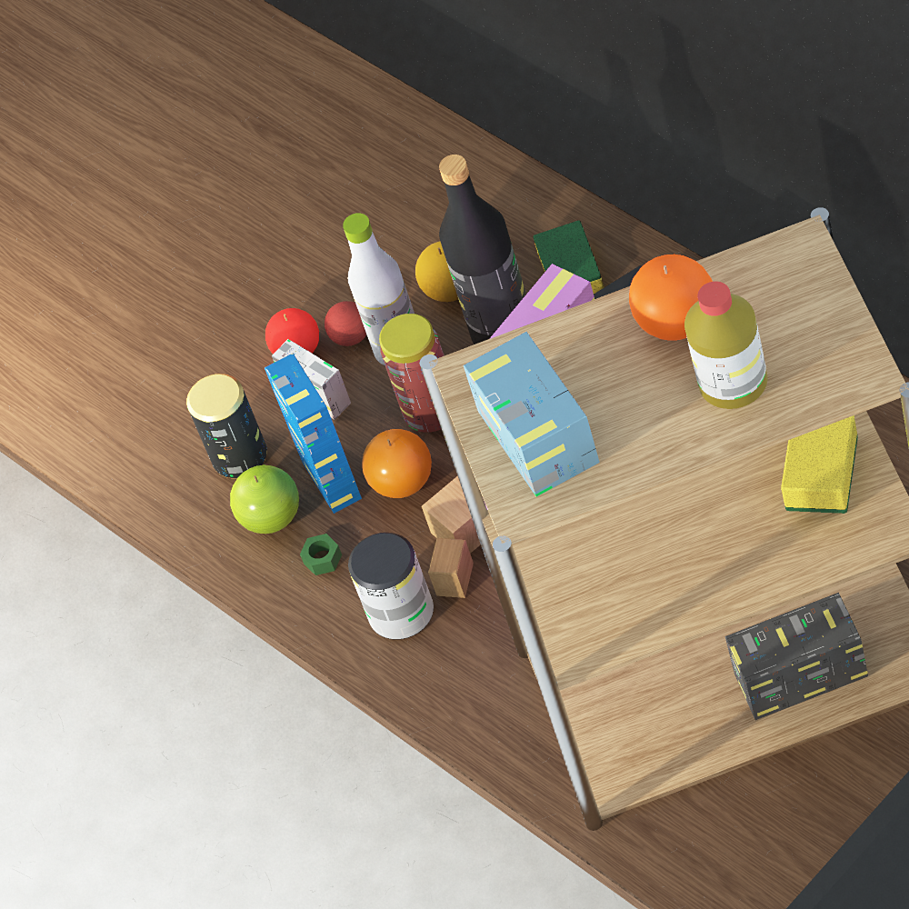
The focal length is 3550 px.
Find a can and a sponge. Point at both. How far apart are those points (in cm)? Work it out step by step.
Can: at (391, 585), depth ≈ 382.5 cm
Sponge: at (821, 469), depth ≈ 355.5 cm
Difference across the image ≈ 45.3 cm
Depth difference = 382.5 - 355.5 = 27.0 cm
Straight-line distance = sqrt(difference across the image^2 + depth difference^2) = sqrt(45.3^2 + 27.0^2) = 52.7 cm
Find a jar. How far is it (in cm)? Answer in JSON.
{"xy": [405, 370], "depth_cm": 396.5}
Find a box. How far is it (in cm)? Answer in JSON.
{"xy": [313, 433], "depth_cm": 390.9}
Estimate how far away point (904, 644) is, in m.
3.78
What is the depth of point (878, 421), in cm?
395.6
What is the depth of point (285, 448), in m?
4.09
